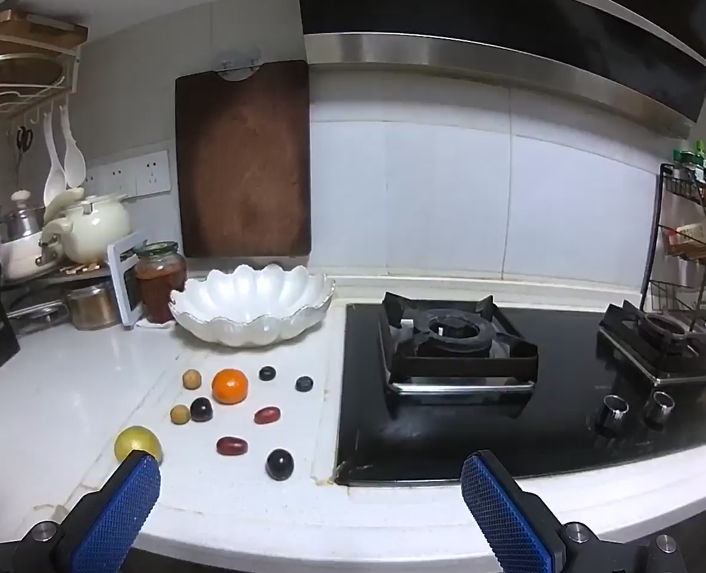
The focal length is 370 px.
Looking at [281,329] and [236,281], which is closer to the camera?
[281,329]

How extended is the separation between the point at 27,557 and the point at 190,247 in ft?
2.46

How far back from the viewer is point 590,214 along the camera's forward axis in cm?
72.0

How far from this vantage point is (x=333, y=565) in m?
0.23

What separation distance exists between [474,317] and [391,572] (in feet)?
1.31

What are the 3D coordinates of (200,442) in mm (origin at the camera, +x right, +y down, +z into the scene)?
(-163, 165, 347)

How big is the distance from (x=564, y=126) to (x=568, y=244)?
265mm

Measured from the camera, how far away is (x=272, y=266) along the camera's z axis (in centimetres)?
75.1

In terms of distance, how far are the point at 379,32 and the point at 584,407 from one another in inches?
24.96

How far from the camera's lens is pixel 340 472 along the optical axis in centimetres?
30.8

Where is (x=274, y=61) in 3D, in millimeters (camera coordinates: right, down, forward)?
(-137, -454, 627)

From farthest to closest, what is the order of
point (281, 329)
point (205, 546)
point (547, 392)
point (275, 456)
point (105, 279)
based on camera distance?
point (105, 279), point (281, 329), point (547, 392), point (275, 456), point (205, 546)

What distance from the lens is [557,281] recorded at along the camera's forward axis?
0.77 metres

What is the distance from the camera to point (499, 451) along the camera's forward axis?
33.7 centimetres

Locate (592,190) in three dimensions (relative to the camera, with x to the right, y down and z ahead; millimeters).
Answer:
(548, -237, 702)

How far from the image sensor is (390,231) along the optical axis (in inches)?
29.31

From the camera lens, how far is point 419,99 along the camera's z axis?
25.86 inches

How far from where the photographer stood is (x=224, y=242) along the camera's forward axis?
0.72 m

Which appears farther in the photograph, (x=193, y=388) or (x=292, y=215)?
(x=292, y=215)

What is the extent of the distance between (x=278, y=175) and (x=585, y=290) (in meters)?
0.72

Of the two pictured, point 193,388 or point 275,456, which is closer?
point 275,456

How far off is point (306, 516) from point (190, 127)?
27.53 inches

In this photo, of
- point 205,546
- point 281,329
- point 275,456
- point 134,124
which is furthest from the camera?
point 134,124
